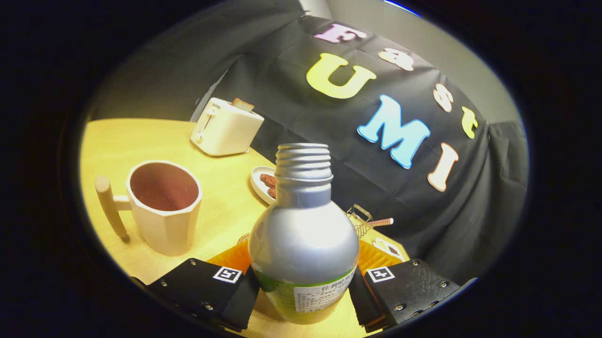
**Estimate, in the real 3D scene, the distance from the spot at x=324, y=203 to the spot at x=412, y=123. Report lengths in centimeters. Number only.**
80.7

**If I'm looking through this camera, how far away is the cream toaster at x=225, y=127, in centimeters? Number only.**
39.4

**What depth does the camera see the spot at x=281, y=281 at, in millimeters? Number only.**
62

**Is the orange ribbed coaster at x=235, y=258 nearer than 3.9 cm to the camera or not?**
no

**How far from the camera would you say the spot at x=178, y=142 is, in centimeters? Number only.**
39.6

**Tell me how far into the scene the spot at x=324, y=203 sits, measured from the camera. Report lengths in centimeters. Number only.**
8.0

